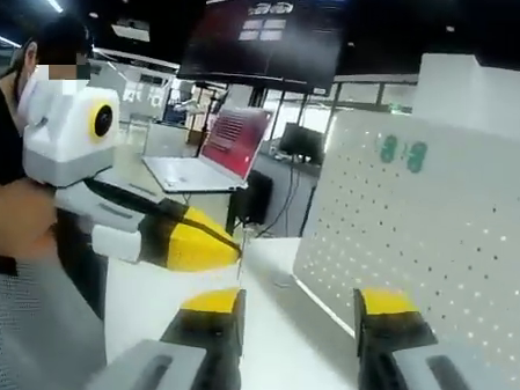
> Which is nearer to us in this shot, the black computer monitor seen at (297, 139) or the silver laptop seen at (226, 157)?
The silver laptop
